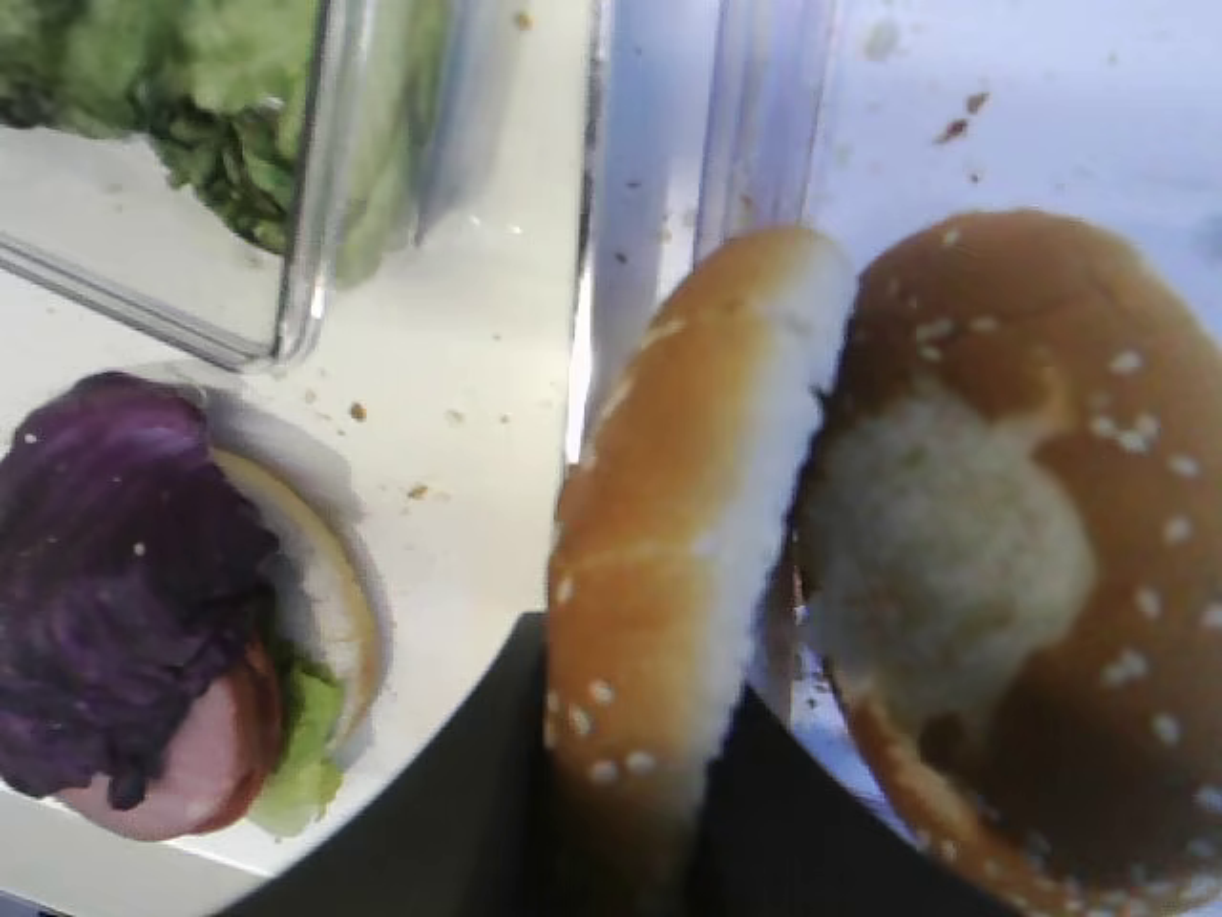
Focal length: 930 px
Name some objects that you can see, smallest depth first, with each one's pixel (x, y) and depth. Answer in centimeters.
- clear plastic container: [869, 125]; 15.6 cm
- green lettuce: [220, 90]; 16.1 cm
- clear plastic container: [201, 176]; 17.4 cm
- purple cabbage: [132, 572]; 18.4 cm
- ham slice: [218, 761]; 19.9 cm
- green lettuce: [306, 780]; 22.6 cm

